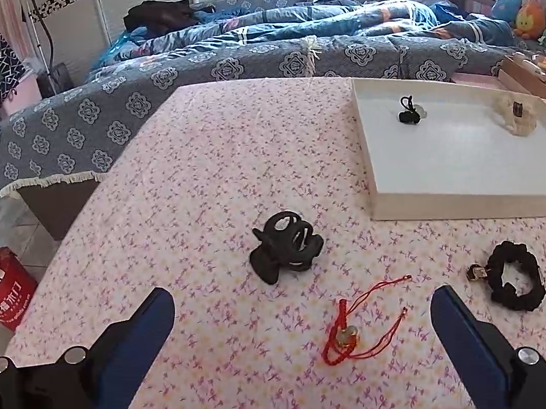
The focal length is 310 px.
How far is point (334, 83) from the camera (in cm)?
48.6
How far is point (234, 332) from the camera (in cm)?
20.6
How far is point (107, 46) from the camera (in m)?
2.316
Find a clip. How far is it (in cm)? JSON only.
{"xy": [286, 245], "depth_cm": 22.3}
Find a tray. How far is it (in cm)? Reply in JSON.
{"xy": [494, 212], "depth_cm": 25.7}
